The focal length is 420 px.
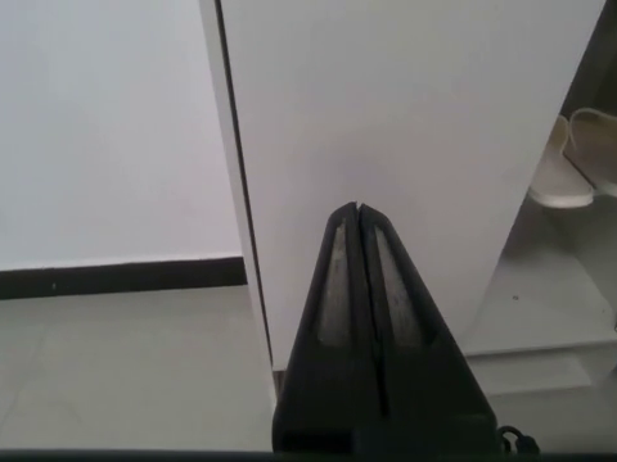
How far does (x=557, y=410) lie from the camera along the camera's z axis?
61.9 cm

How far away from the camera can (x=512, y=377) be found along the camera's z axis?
2.091 feet

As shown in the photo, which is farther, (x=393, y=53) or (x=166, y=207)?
(x=166, y=207)

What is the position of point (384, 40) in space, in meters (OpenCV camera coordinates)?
(0.046, -0.116, 0.254)

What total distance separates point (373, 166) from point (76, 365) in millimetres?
622

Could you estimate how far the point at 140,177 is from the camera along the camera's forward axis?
0.63m

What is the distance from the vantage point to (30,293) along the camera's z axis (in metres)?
0.76

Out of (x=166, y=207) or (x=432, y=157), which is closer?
(x=432, y=157)

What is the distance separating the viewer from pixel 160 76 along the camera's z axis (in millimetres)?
531

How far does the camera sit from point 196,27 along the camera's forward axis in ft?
1.62

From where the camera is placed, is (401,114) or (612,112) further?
(612,112)

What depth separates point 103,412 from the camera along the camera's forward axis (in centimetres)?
63.2

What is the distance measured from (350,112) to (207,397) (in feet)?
1.72

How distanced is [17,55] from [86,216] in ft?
0.80

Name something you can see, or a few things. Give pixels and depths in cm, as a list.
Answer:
- floor (82,372): 67.7 cm

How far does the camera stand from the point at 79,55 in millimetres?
511

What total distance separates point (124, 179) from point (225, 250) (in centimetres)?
19.9

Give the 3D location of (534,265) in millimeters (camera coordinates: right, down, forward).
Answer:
(349, 52, 636)
